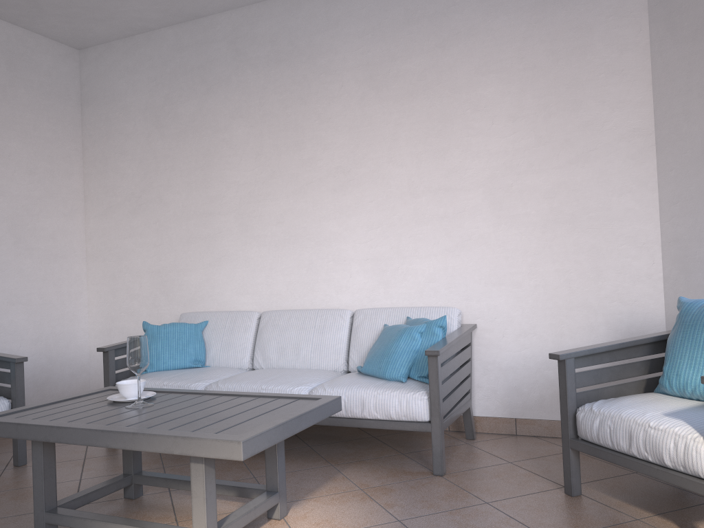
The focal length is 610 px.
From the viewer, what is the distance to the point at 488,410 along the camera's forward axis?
142 inches

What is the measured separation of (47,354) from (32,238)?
0.87m

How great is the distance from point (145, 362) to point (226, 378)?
3.71 ft

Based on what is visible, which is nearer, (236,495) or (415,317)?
(236,495)

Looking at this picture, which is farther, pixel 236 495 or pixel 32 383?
pixel 32 383

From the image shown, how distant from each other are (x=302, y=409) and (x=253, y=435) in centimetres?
37

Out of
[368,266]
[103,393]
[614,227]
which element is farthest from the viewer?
[368,266]

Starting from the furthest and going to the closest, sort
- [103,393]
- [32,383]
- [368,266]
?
[32,383]
[368,266]
[103,393]

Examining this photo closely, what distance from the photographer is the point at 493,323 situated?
3583 millimetres

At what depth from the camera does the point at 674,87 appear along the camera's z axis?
3.12 metres

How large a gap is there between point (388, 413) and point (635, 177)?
183 cm

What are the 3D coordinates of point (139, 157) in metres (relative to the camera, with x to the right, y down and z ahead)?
(-1.64, -0.82, 4.69)

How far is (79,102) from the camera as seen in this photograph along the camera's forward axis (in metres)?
4.93

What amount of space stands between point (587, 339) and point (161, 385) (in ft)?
8.03

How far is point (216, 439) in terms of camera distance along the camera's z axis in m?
1.88

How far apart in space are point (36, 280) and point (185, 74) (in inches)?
74.0

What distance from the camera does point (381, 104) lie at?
12.7 ft

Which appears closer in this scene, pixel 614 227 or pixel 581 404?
pixel 581 404

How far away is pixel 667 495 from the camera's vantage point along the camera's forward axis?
251cm

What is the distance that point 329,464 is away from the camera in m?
3.14

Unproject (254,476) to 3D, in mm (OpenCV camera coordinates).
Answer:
(-477, 1044, 2990)

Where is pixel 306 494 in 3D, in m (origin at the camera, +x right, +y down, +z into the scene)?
(-0.20, 1.03, 2.71)

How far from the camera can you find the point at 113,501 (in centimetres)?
273
